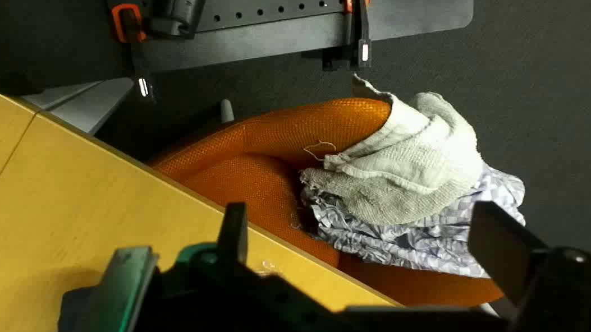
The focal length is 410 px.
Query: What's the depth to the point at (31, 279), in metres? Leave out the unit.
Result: 0.506
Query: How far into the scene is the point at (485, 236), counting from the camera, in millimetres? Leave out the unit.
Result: 152
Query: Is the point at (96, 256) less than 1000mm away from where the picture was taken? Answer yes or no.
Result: yes
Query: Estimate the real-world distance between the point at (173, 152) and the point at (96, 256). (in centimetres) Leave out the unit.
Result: 19.2
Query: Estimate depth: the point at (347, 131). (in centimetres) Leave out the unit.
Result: 57.2
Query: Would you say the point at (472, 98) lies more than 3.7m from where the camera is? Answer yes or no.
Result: no
